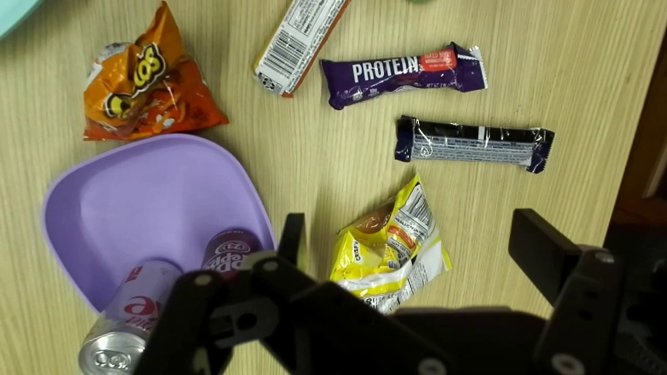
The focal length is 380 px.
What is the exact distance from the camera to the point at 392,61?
1.108ft

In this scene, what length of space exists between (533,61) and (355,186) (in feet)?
0.700

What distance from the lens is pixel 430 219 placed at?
39.9 centimetres

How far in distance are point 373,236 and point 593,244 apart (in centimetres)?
28.6

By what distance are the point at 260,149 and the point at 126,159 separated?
0.120 meters

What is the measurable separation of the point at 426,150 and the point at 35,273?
39.9 cm

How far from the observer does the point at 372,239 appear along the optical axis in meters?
0.374

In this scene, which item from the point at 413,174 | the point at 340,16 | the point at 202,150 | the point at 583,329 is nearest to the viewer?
the point at 583,329

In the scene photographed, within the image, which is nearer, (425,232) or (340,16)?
(340,16)

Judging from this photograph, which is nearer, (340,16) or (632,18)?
(340,16)

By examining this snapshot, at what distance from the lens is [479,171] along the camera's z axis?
1.327 feet

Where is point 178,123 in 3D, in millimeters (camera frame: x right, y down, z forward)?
(-130, -53, 317)

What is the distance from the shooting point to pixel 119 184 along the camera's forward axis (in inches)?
13.92

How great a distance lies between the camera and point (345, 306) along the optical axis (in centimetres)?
9.0

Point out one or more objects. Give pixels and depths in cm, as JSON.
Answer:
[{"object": "purple protein bar", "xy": [401, 75], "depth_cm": 34.1}, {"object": "purple plate", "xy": [157, 193], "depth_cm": 36.1}, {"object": "orange chip bag", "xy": [151, 88], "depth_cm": 28.5}, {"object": "pale Diet Coke can", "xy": [138, 307], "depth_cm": 30.7}, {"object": "dark red Dr Pepper can", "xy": [232, 250], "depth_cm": 34.2}, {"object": "crumpled yellow chip bag", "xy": [391, 250], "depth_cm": 37.2}]

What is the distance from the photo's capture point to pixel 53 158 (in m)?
0.340

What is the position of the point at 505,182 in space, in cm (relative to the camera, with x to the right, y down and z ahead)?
(18.3, -0.6, 41.3)

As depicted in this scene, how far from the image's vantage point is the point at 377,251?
367 millimetres
